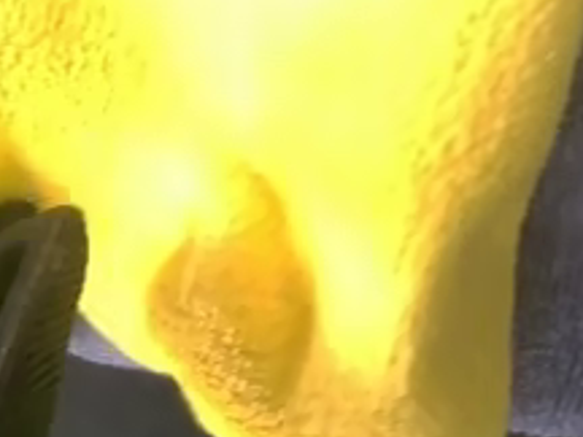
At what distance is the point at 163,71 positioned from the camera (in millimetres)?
152

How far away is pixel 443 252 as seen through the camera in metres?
0.13

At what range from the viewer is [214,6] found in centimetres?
14.1

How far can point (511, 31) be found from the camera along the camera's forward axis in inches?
4.46

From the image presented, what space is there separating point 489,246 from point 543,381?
3.5 centimetres

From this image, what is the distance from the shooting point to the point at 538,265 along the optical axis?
0.14 metres

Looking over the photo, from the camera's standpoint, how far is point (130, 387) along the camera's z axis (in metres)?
0.27

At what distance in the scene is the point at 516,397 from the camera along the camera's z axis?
0.497 feet

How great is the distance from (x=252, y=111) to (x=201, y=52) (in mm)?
14

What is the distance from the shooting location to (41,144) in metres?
0.17

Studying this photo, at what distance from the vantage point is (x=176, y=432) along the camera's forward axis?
0.885 ft

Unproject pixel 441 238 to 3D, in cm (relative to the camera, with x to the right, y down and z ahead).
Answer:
(2.1, 0.3, 12.5)

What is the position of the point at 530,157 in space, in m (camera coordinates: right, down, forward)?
(0.033, -0.008, 0.123)

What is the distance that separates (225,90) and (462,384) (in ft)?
0.20

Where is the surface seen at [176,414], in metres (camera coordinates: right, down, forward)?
(-0.035, 0.060, 0.266)
